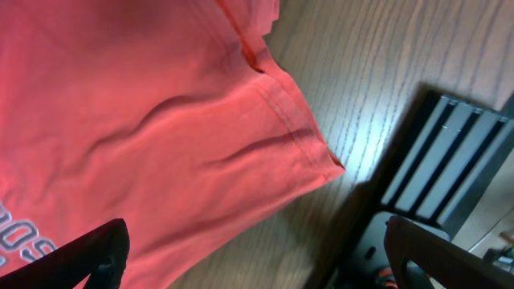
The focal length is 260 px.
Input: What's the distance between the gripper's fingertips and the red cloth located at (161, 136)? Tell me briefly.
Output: My estimate: 18.0 centimeters.
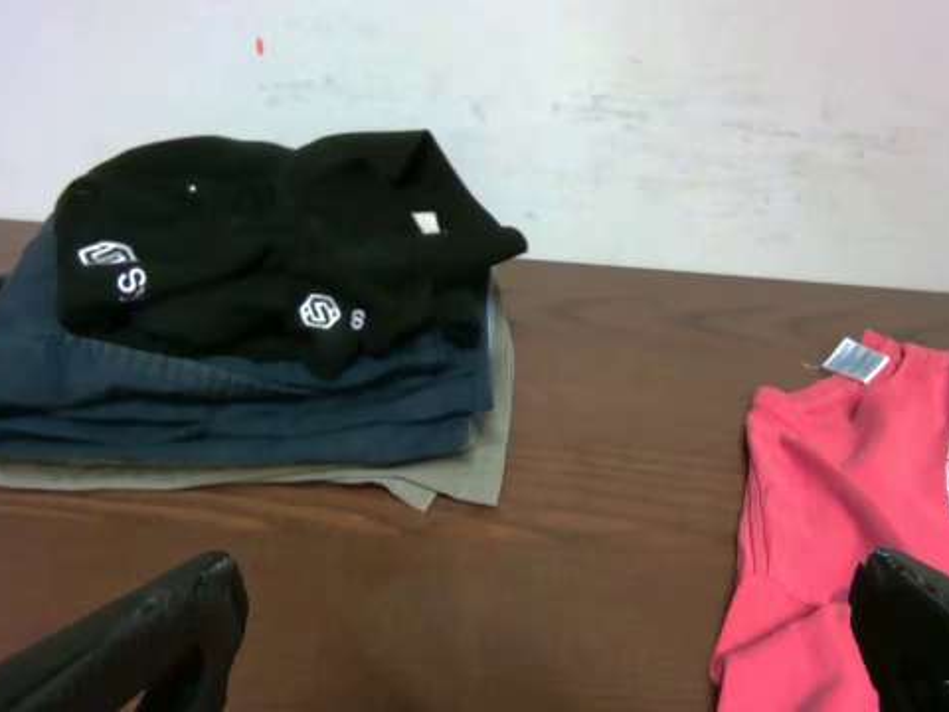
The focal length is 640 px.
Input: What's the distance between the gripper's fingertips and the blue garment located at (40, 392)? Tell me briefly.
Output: My estimate: 29.4 centimeters.
